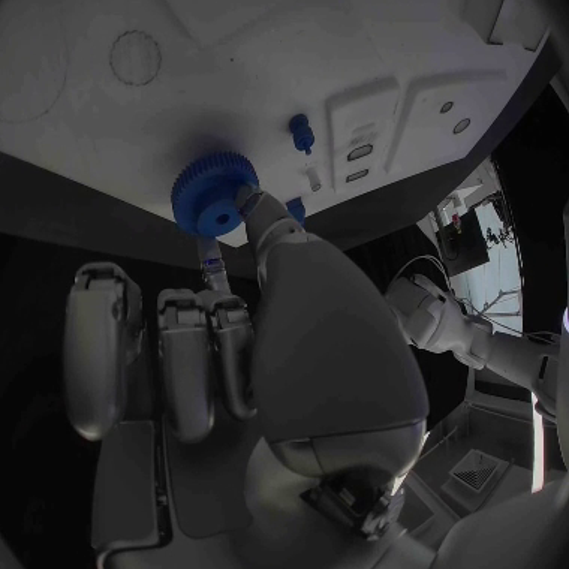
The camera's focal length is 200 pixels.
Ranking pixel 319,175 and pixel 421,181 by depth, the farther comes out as pixel 421,181.
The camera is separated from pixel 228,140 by 11.3 cm.
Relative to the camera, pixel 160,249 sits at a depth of 22.7 cm.
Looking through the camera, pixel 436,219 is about 132.0 cm away.
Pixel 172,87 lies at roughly 6.7 cm from the camera.
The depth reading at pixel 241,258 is 38.1 cm.
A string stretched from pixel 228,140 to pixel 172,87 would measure 4.9 cm.
